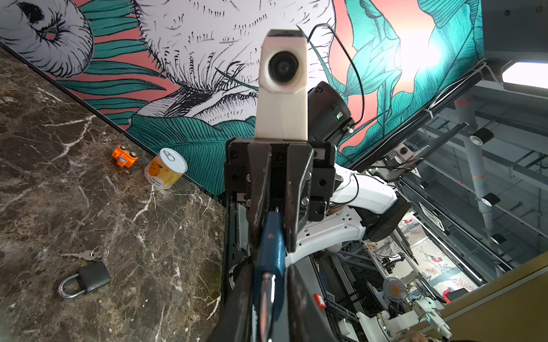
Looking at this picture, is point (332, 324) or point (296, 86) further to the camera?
point (332, 324)

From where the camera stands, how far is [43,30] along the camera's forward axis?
436mm

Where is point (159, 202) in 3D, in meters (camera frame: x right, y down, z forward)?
(-0.251, 0.081, 0.444)

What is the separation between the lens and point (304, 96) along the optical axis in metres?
0.156

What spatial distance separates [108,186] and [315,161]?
404 mm

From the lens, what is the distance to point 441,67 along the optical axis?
618mm

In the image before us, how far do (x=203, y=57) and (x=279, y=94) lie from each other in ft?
1.509

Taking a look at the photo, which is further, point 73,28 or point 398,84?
point 398,84

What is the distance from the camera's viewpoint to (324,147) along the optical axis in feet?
0.582

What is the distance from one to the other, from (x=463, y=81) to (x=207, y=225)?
0.920 metres

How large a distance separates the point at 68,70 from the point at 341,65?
2.358 ft

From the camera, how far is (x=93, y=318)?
0.810 ft

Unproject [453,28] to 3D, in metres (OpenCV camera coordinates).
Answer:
(0.544, -0.374, 0.563)

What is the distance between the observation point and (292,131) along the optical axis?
17.4 cm

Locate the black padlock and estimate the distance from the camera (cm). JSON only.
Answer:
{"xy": [86, 281], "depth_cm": 25.4}

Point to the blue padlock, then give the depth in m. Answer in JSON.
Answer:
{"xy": [271, 237], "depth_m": 0.095}

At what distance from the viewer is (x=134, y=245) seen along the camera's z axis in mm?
343

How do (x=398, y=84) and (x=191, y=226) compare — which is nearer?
(x=191, y=226)

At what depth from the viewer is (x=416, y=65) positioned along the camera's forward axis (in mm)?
601
